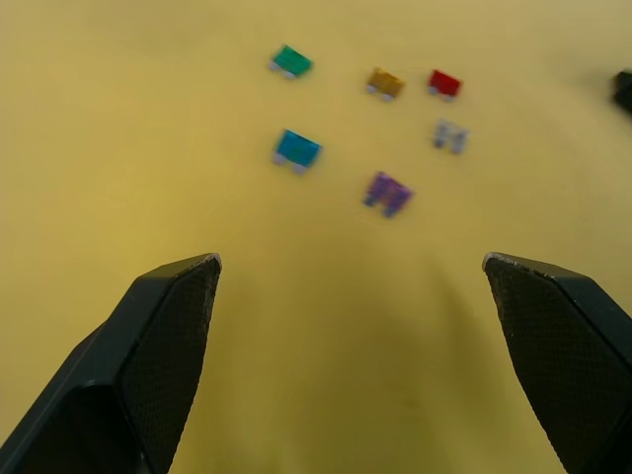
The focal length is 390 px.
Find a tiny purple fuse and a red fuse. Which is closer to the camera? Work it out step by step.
Tiny purple fuse: at (387, 192), depth ≈ 16.4 cm
Red fuse: at (444, 84), depth ≈ 21.5 cm
Compare the depths: 16.4 < 21.5
Closer to the camera: tiny purple fuse
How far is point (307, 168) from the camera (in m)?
0.168
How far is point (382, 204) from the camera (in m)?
0.164
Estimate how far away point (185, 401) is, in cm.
7.7
